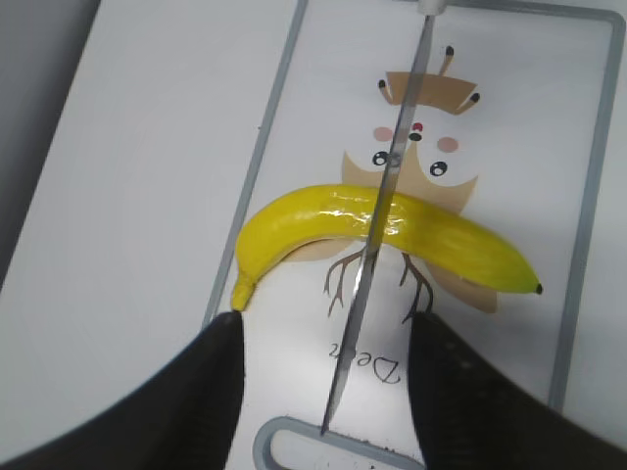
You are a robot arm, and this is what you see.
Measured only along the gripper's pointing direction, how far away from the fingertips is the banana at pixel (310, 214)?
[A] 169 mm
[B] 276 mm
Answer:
[A] 169 mm
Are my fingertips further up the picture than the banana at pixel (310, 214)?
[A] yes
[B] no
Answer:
[B] no
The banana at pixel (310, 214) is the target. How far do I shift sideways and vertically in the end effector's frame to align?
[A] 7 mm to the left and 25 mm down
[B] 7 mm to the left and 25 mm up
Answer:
[A] 7 mm to the left and 25 mm down
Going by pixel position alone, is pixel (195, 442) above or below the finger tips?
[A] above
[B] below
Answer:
[B] below
